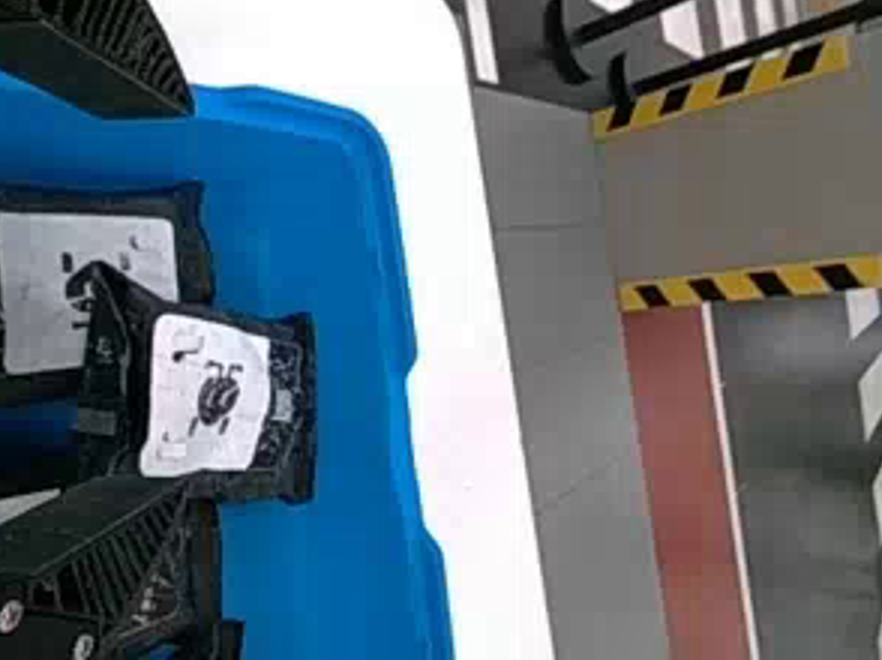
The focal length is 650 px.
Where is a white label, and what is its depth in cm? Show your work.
Position in the image: (211, 367)
Edge pixels: (202, 468), (216, 325)
Span in pixels = √((216 − 202)² + (468 − 325)²) = 144 px
Actual span ≈ 5.4 cm
Distance = focal length × actual span / span in pixels = 650 × 5.4 / 144 = 24.4 cm
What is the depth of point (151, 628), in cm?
24.4
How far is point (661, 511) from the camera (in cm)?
247.0
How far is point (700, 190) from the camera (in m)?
2.100
